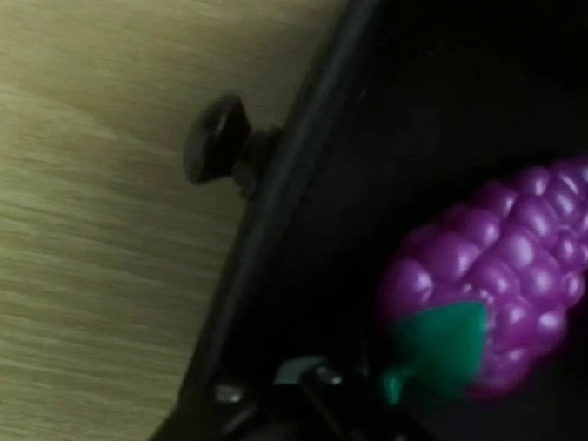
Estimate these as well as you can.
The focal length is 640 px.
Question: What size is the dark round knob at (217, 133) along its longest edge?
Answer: 2 cm.

